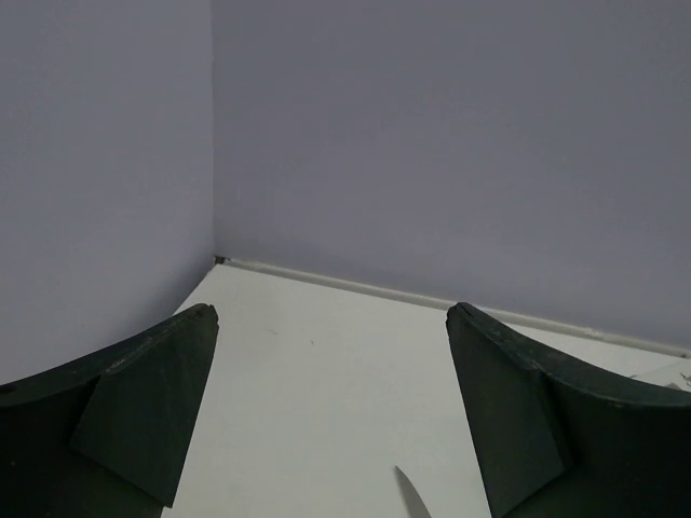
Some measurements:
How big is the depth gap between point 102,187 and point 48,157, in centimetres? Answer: 7.0 centimeters, approximately.
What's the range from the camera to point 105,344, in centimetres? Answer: 45.9 centimeters or so.
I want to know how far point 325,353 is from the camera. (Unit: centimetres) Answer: Maybe 50.8 centimeters.
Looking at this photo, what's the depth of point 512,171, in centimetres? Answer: 58.2 centimeters from the camera.
